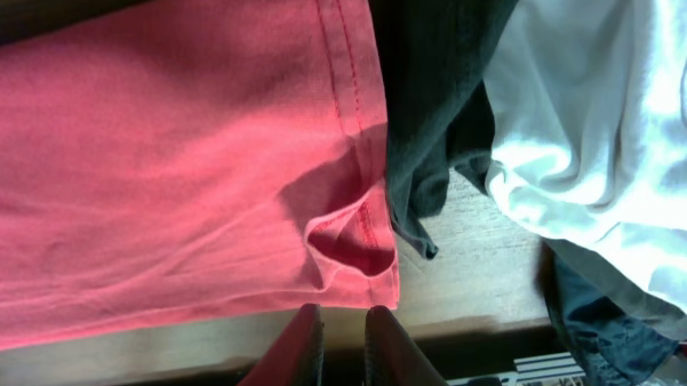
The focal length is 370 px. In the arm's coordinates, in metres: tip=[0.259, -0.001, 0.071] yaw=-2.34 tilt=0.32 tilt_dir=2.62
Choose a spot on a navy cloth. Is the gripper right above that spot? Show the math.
Navy cloth: at (618, 350)
Where the gripper would land: (329, 151)
Gap right in the image ~ 0.170 m
Gap up in the image ~ -0.133 m
Image right, in the arm's axes = (cos(yaw), sin(yaw)) = (cos(-2.34), sin(-2.34)) = (-0.696, -0.718)
Image up, in the arm's axes = (-sin(yaw), cos(yaw)) = (0.718, -0.696)
Move = gap right * image right + gap up * image up = 0.170 * (-0.696, -0.718) + (-0.133) * (0.718, -0.696) = (-0.214, -0.029) m
Goal = tip + move = (0.259, -0.001) + (-0.214, -0.029) = (0.045, -0.030) m
Length of the move = sqrt((-0.214)**2 + (-0.029)**2) = 0.216 m
Lined up (within 0.02 m)? 0.216 >= 0.02, so no
